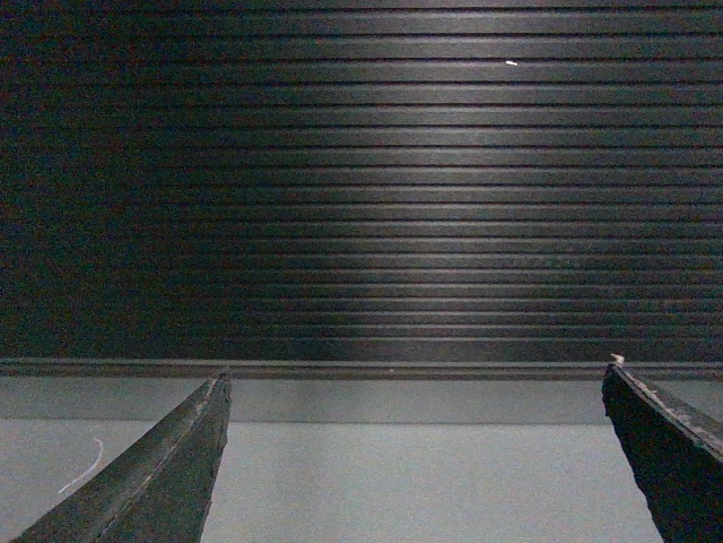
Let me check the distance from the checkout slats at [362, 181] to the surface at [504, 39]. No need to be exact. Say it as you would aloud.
twenty-one centimetres

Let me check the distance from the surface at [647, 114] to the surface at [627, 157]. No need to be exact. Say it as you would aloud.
five centimetres

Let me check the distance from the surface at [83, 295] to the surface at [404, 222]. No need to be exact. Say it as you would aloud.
forty-four centimetres

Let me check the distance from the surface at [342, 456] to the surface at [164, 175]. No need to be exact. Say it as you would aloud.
forty-eight centimetres

